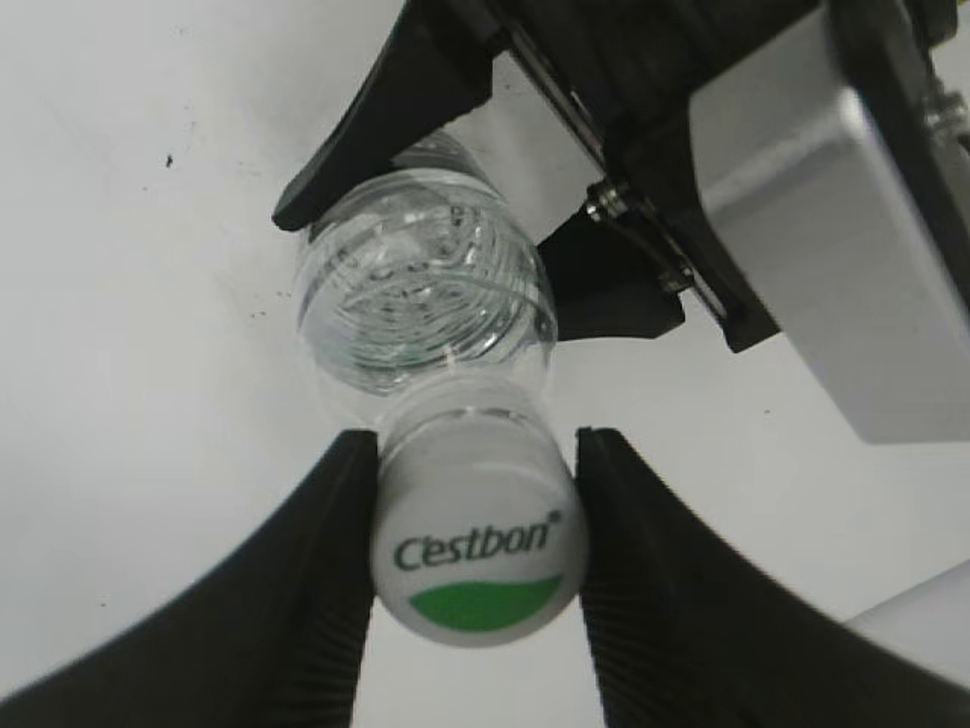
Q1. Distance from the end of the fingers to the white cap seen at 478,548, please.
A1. 19 mm

